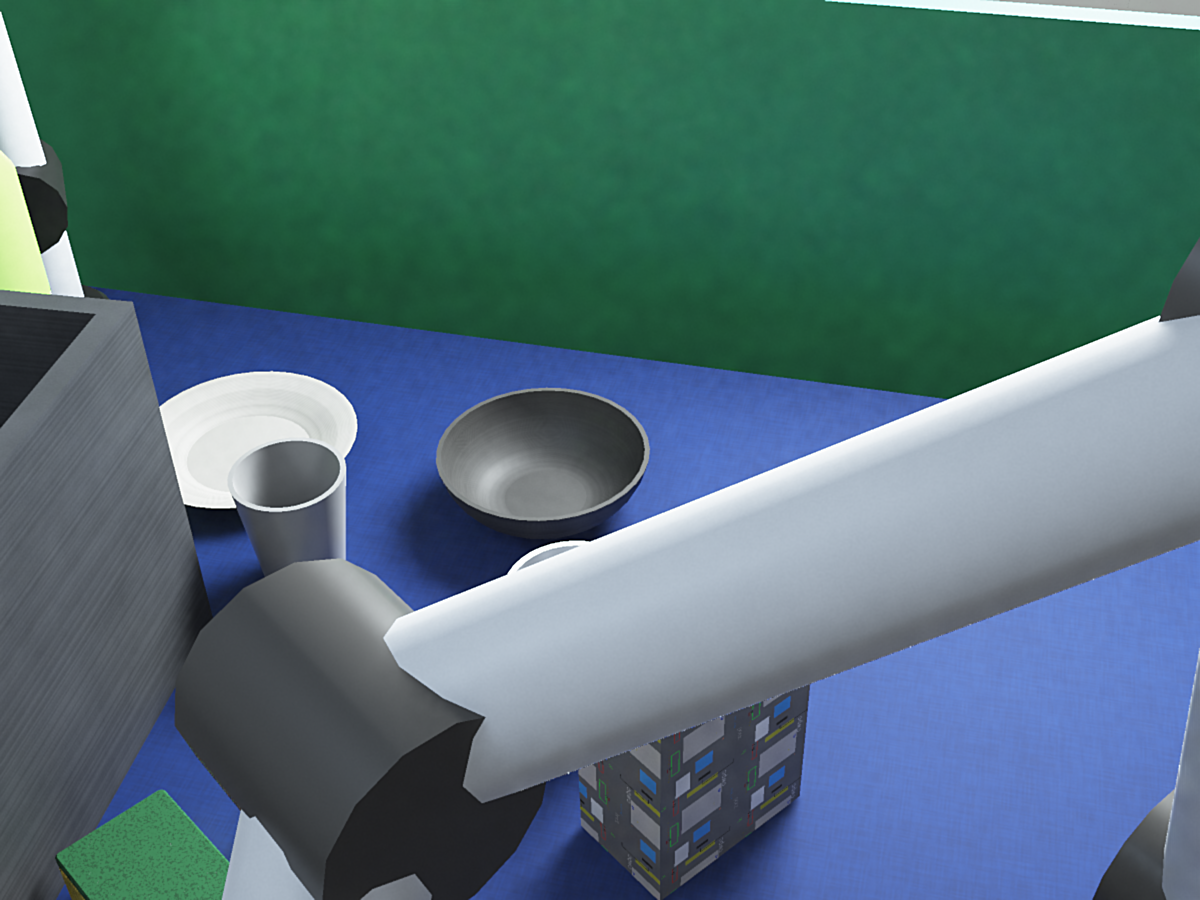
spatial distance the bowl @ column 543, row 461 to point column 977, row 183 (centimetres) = 35.4
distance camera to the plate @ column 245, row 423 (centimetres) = 102.1
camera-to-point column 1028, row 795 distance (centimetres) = 76.6
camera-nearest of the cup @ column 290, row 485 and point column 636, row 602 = point column 636, row 602
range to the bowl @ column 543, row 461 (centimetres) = 98.1
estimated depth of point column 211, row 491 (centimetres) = 96.1
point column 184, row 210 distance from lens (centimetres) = 121.8
